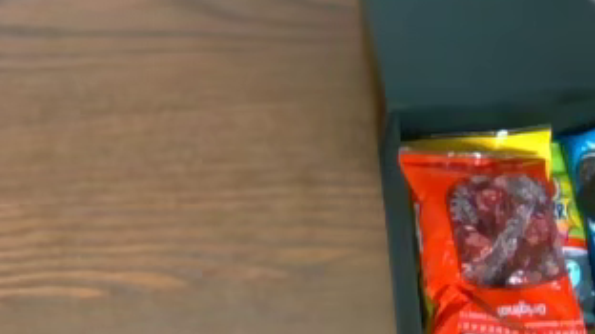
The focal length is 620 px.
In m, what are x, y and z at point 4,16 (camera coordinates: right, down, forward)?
(-0.253, -0.130, 0.552)

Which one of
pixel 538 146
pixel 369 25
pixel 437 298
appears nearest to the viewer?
pixel 437 298

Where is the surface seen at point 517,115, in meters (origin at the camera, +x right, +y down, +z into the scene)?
(0.157, -0.036, 0.434)

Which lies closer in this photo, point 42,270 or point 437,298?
point 437,298

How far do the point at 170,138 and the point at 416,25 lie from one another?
0.214 m

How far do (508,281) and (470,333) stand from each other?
0.042m

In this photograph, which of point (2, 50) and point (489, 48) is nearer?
point (489, 48)

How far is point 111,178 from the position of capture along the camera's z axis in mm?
496

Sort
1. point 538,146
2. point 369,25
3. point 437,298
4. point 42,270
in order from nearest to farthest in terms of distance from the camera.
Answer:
point 437,298 < point 538,146 < point 42,270 < point 369,25

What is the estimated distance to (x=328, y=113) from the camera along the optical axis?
50.6cm

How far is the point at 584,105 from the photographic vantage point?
1.414 feet

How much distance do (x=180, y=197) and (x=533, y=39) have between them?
29.3cm

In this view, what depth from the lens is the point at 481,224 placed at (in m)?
0.383

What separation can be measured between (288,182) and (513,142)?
0.172m

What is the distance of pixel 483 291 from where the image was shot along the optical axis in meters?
0.368

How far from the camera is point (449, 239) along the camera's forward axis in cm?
37.7

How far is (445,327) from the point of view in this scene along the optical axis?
0.357 metres

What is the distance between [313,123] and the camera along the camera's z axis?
0.504 m

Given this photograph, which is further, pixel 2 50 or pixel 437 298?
pixel 2 50

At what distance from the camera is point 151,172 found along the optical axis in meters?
0.496

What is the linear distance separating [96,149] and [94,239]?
74 mm

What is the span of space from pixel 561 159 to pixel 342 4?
224 millimetres

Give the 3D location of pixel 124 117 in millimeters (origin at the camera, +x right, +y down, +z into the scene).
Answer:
(-140, -40, 513)
